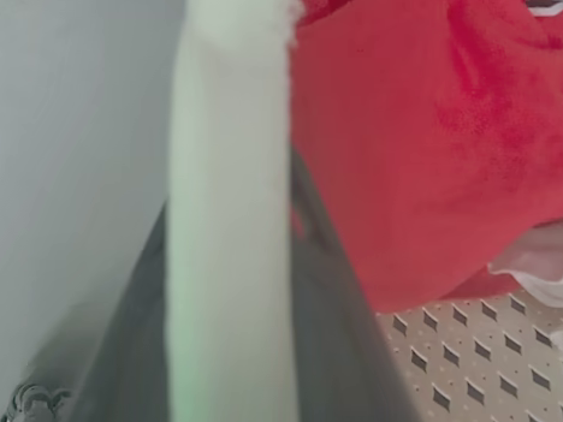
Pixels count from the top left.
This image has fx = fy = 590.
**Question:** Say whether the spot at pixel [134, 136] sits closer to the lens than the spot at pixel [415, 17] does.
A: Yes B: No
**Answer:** B: No

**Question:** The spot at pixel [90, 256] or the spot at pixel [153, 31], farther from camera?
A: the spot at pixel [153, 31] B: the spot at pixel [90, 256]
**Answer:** B: the spot at pixel [90, 256]

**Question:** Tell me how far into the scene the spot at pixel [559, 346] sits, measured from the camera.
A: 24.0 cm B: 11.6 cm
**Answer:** A: 24.0 cm

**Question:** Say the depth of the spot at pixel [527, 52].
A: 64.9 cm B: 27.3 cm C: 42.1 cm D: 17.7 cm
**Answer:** D: 17.7 cm

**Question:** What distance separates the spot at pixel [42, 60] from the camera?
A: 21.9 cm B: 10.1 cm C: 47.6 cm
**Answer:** A: 21.9 cm

